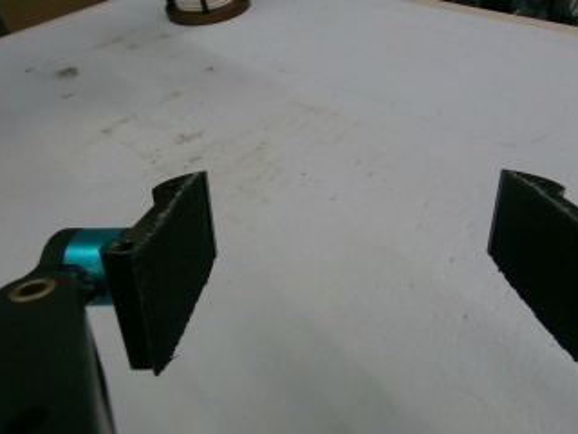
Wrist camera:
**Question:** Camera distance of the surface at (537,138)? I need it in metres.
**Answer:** Approximately 0.256 metres.

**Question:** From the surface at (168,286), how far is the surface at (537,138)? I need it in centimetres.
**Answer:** Approximately 26.9 centimetres.

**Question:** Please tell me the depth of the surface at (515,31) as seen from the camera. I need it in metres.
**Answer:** Approximately 0.368 metres.

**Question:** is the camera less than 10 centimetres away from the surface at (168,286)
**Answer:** Yes.

